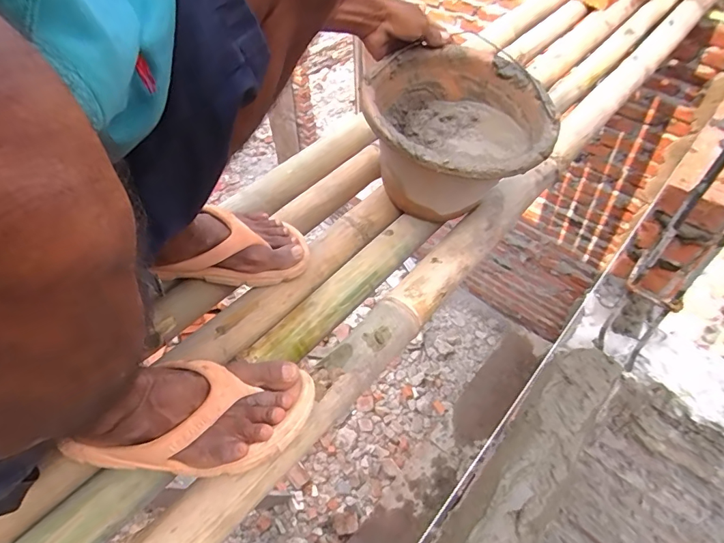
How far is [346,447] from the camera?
7.940 feet

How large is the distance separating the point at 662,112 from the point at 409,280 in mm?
1628

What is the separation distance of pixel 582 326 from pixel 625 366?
0.254 ft

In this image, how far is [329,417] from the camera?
48.7 centimetres

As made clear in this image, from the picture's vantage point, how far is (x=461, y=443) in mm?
2364

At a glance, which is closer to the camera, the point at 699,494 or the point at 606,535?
the point at 699,494

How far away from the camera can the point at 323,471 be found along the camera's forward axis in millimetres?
2359

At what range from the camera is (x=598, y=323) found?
0.66 meters

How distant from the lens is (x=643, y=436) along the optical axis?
65.8 centimetres

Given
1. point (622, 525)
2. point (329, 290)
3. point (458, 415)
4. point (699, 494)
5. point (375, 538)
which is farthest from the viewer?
point (458, 415)

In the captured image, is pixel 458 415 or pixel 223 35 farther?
pixel 458 415

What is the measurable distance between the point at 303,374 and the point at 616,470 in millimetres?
601

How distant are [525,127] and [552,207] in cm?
169.1

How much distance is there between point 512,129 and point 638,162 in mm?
1501

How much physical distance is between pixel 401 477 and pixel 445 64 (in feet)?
6.96

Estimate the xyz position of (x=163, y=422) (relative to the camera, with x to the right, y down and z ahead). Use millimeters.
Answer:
(-187, 142, 409)

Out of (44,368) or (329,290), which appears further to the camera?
(329,290)

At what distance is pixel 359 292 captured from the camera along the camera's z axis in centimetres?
60.9

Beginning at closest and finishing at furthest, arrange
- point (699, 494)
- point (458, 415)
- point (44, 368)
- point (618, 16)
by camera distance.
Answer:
point (44, 368), point (699, 494), point (618, 16), point (458, 415)

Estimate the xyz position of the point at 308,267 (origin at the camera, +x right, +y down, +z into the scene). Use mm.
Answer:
(-76, -5, 611)

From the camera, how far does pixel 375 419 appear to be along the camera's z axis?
2.51 metres

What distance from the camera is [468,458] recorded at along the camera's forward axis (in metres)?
2.30

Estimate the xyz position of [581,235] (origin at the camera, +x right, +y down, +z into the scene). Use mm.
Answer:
(1046, -173, 2173)
